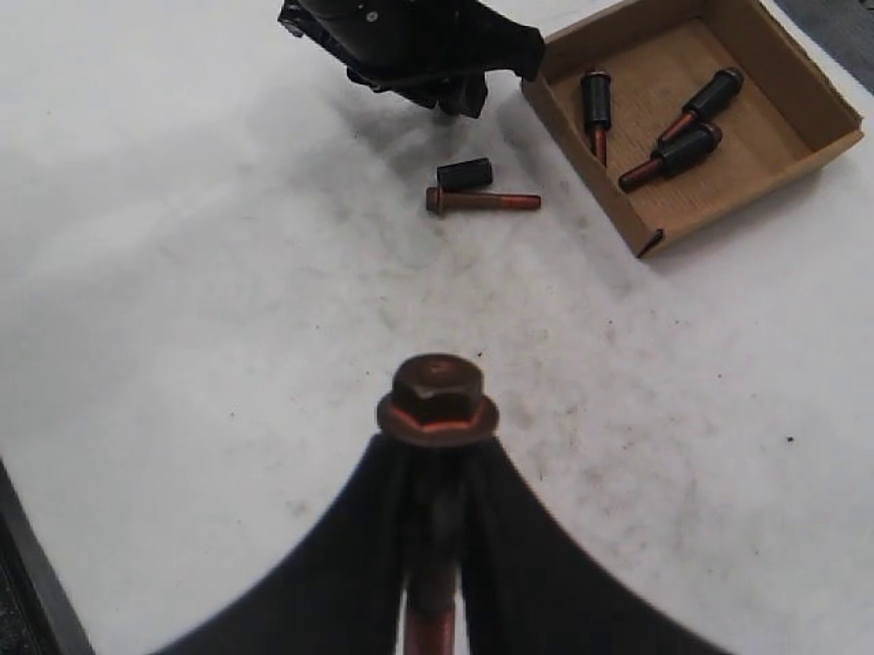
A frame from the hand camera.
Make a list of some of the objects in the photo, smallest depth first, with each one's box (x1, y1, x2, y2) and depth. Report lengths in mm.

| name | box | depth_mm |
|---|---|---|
| bolt with black sleeve | [619, 123, 722, 192] | 429 |
| bolt with black sleeve | [580, 68, 612, 166] | 443 |
| bolt with black sleeve | [658, 67, 746, 145] | 445 |
| brown cardboard box | [523, 0, 863, 257] | 452 |

